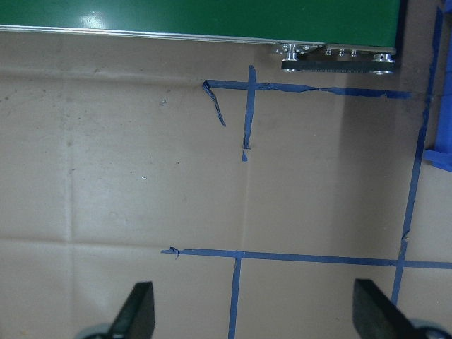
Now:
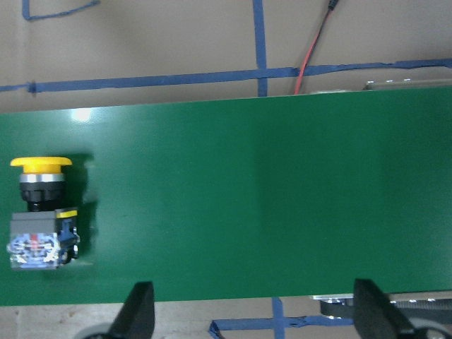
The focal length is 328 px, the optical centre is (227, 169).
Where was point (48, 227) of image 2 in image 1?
out of view
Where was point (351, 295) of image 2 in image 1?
[303, 45]
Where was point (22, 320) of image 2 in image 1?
[66, 70]
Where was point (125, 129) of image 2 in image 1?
out of view
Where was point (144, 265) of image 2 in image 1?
[165, 11]
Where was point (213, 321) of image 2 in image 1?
[205, 80]
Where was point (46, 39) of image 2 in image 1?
out of view
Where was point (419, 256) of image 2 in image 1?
[352, 23]
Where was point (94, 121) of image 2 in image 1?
out of view
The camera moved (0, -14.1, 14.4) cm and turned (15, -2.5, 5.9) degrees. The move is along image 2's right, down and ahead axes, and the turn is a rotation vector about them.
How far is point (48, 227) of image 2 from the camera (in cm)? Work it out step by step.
Same point in image 1: out of view, so can't triangulate
Depth ≈ 23.1 cm
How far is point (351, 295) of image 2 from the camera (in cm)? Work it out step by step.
Same point in image 1: (303, 45)
Lens distortion: small
Without the rotation = (303, 45) rotated by (-15, 2.5, -5.9) degrees = (305, 128)
Shift in y = 128 - 295 = -167 px
Pixels from centre = 128 - 169 = -41 px
Depth = (focal length × move down - pixels from centre × move ahead) / shift = (328 × (-14.1) - (-41) × 14.4) / (-167) = (-4624.8 - (-590.4)) / (-167) = -4034.4 / (-167) = 24.2 cm
